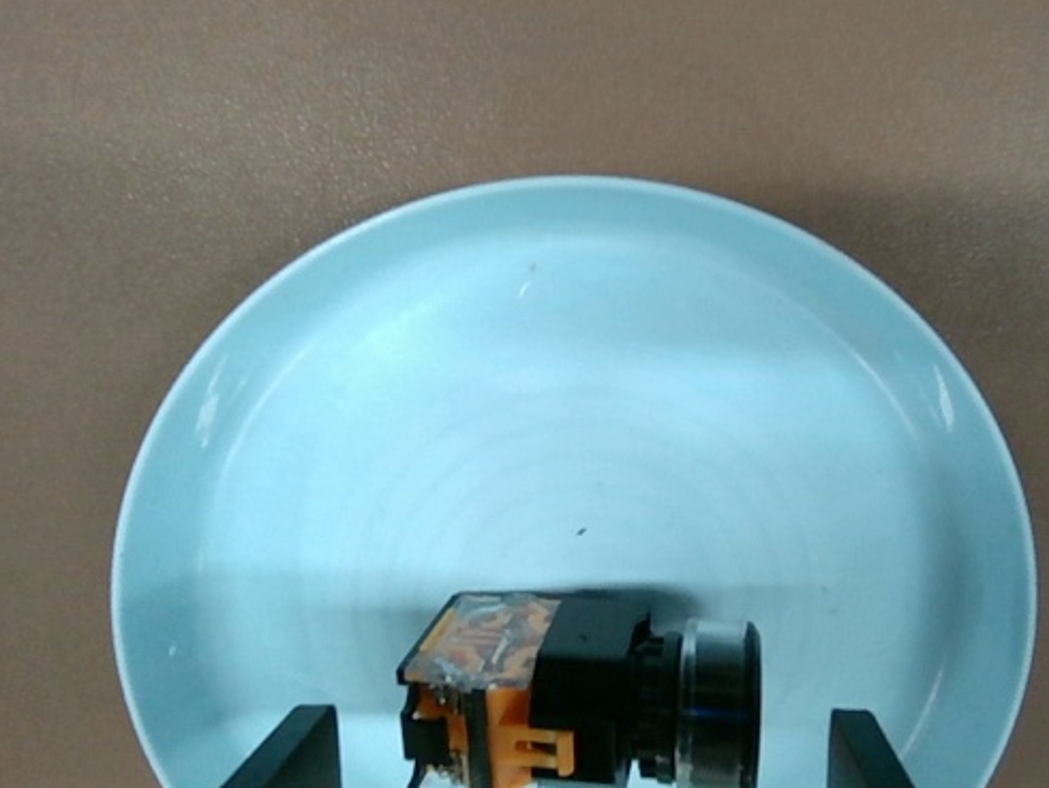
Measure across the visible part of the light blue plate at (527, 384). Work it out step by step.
Actual size ≈ 18.0 cm
Edges: (114, 562), (1030, 562)
Apparent size = 1030 - 114 = 916 px
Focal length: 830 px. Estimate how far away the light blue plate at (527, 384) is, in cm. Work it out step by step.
Depth = focal length · actual size / apparent size = 830 · 18.0 / 916 = 16.3 cm
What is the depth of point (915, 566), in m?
0.180
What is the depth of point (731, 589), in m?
0.184
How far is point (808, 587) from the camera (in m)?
0.184
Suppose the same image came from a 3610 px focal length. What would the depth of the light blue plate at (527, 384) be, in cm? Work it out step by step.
Depth = focal length · actual size / apparent size = 3610 · 18.0 / 916 = 70.9 cm
